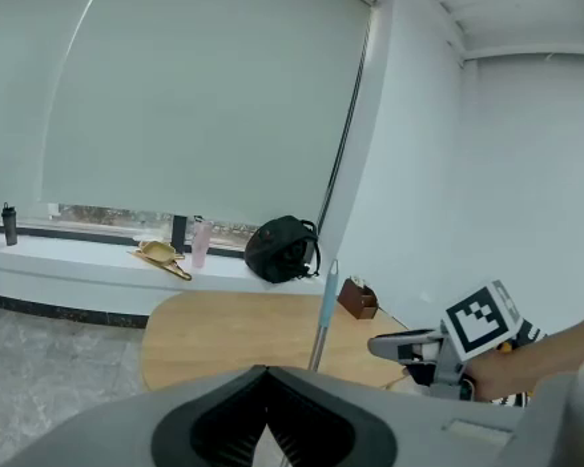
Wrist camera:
The distance between the lens and the surface at [76, 213] is 90.0 centimetres.
The straight-line distance between the surface at [197, 165] and the surface at [288, 129] is 55.6 centimetres.
The z-distance from the camera to the surface at [197, 165] is 99.3 centimetres.
From the lens, the surface at [218, 178] is about 106.2 centimetres away.
The surface at [394, 200] has a depth from the camera of 132.5 centimetres.
The distance between the lens and the surface at [165, 132] is 87.9 centimetres.
Seen from the camera, the surface at [297, 339] lies at a depth of 54.5 centimetres.
The range from the camera to the surface at [288, 129] is 115.9 centimetres.
